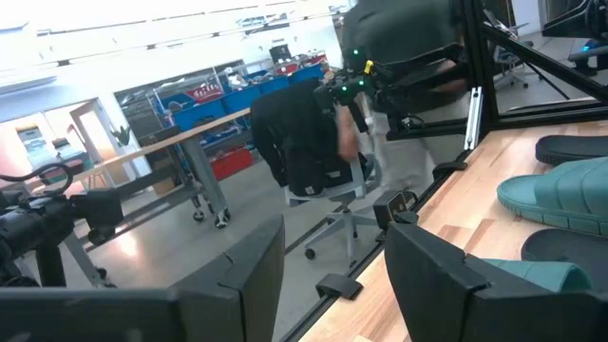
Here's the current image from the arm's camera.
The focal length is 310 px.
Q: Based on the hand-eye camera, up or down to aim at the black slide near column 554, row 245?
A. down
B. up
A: A
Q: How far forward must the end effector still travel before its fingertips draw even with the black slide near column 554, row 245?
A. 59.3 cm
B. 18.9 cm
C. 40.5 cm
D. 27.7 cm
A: B
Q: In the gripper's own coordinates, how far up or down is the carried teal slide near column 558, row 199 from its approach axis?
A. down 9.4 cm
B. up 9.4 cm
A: A
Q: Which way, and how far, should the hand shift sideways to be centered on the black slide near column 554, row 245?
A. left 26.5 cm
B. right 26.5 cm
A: B
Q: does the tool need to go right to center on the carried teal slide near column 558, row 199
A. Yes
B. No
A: A
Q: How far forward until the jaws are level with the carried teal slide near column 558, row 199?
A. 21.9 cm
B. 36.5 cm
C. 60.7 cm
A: A
